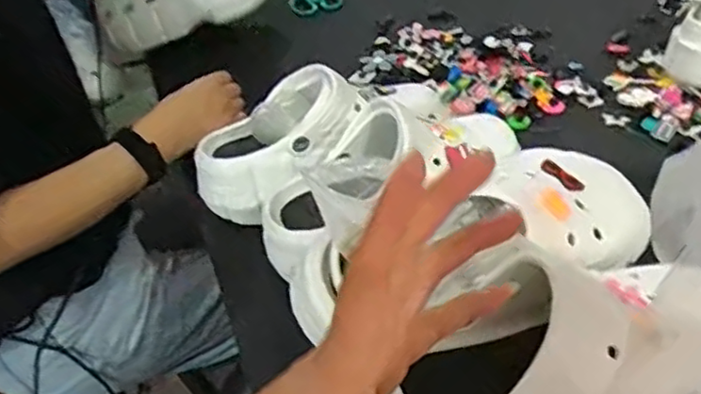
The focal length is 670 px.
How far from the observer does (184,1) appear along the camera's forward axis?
818 mm

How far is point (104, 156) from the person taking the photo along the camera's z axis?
0.68m

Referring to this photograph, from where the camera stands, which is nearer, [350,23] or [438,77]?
[438,77]

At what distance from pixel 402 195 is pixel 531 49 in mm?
740

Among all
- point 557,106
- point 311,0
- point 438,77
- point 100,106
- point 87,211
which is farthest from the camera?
point 100,106

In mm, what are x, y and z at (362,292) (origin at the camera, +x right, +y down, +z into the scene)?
(4, 34, 242)

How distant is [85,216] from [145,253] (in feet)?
0.54

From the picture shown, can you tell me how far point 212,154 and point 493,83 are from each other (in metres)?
0.36

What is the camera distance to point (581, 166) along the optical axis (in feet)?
1.65

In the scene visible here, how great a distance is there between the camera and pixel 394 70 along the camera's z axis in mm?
875

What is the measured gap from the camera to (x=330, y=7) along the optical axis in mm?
1096

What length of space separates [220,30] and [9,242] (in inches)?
16.66

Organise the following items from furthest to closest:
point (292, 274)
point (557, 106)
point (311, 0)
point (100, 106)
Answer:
point (100, 106) > point (311, 0) > point (557, 106) > point (292, 274)

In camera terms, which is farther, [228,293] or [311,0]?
[311,0]

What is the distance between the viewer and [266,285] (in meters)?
0.91

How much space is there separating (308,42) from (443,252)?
839 millimetres

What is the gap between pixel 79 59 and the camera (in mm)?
1482

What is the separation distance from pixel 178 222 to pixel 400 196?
59.4 centimetres

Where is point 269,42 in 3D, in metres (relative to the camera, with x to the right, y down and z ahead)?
(-0.123, -0.236, 1.027)

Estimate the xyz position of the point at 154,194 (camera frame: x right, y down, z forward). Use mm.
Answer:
(-216, -3, 740)

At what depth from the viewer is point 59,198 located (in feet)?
2.14

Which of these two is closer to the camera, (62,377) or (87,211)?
(87,211)

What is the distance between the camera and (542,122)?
754 mm
